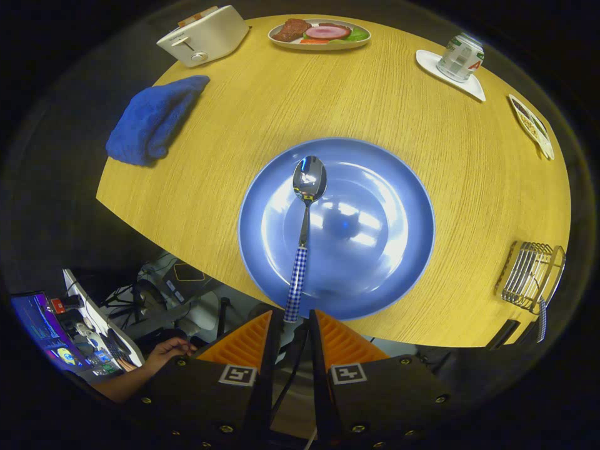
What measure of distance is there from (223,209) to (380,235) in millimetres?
189

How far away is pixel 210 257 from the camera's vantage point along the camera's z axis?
248 mm

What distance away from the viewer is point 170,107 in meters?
0.210

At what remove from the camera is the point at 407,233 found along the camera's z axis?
19.7 cm

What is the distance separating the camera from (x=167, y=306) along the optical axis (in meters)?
1.049

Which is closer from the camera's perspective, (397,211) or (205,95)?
(397,211)

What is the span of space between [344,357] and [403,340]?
0.628ft

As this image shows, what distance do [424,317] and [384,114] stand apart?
30.0cm

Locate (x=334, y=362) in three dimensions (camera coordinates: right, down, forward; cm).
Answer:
(1.7, 7.5, 7.6)

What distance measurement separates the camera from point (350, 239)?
21.2 cm

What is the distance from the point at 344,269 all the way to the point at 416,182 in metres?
0.129

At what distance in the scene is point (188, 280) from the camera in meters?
0.691

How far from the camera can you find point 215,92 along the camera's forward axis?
25.7 cm

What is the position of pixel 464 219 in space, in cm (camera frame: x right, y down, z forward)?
(20.4, -1.1, 19.3)

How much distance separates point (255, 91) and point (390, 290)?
357mm

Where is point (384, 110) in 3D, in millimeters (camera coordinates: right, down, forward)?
(111, -173, 212)

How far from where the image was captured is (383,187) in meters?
0.204

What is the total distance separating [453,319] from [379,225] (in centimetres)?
19.1

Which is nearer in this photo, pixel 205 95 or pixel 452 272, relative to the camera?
pixel 452 272

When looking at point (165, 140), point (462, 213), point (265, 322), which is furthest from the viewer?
point (165, 140)

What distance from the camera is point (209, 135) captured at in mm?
255

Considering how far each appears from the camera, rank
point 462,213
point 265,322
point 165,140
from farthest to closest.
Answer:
1. point 165,140
2. point 462,213
3. point 265,322

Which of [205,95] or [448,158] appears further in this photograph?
[205,95]
